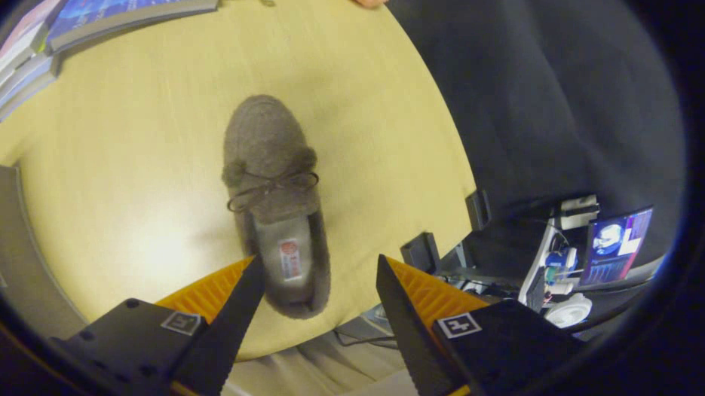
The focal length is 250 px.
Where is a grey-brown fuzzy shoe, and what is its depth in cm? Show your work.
Location: (270, 178)
Edges: (233, 212), (319, 201)
Span in the image = √((319 − 233)² + (212 − 201)²) = 87 px
True span ≈ 6.9 cm
Distance = focal length × true span / span in the image = 250 × 6.9 / 87 = 19.8 cm
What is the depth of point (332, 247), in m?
0.272
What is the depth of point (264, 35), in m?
0.292
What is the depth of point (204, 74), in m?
0.243
